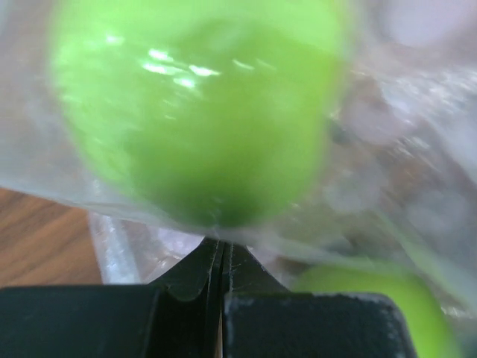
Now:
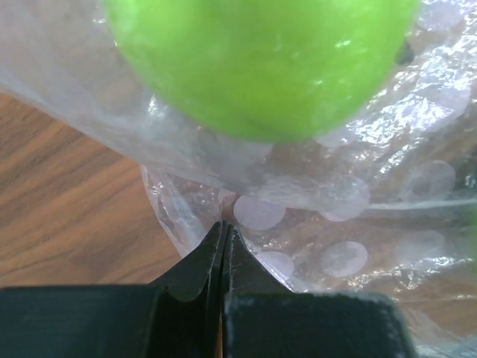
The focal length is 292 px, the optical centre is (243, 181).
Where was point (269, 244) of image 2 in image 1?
hidden
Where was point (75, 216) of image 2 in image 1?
[58, 245]
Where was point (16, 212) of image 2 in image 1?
[0, 244]
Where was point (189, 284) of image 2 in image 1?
on the gripper
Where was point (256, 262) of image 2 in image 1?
on the gripper
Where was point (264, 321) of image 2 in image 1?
on the gripper
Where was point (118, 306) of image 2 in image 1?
on the gripper
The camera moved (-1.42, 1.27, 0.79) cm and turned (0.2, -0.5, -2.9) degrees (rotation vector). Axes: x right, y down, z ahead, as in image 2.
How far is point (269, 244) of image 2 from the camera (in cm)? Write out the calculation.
Match in image 1: hidden, so can't triangulate
Estimated depth ≈ 16.0 cm
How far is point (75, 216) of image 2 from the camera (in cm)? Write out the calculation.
Match in image 1: (58, 245)
Lens distortion: small
Corrected for the turn = (58, 245) rotated by (-0.2, 0.5, 2.9) degrees = (58, 236)
Shift in y = 236 - 216 = 20 px
Pixels from centre = 236 - 181 = 55 px
Depth = (focal length · move down - pixels from centre · move ahead) / shift = (292 · 1.27 - 55 · 0.79) / 20 = (370.84 - 43.45) / 20 = 327.39 / 20 = 16.4 cm
